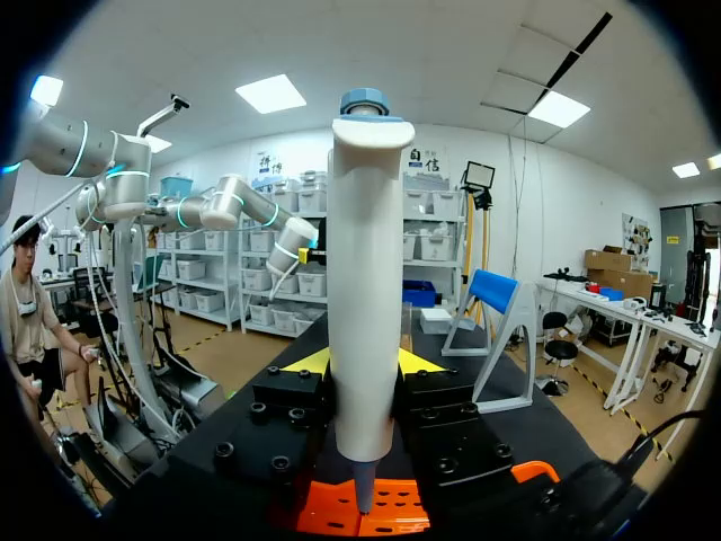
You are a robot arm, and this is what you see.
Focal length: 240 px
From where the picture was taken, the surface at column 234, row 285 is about 2.72 metres away.
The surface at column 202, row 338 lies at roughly 2.12 metres from the camera.
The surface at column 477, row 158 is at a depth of 2.48 metres.
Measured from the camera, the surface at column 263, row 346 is 2.20 metres away.
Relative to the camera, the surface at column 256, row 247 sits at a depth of 2.44 metres.
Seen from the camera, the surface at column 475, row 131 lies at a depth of 2.45 metres.
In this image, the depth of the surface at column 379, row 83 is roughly 1.82 metres.
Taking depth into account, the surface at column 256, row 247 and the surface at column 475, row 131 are 3.01 metres apart.
